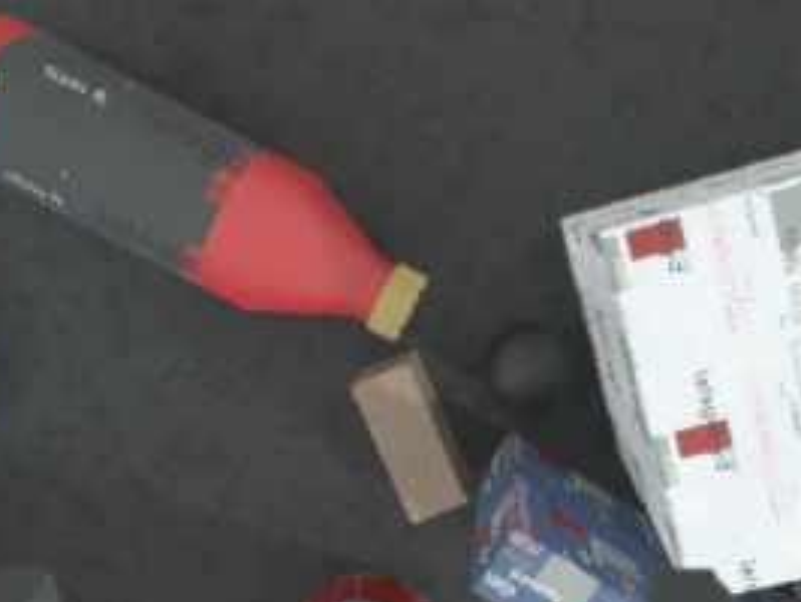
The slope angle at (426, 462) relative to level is 1 deg.
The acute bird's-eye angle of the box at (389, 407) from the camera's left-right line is 67 deg.
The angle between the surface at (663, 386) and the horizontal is 0 deg.
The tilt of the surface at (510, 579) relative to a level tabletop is 0 deg.
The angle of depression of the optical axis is 80 deg.
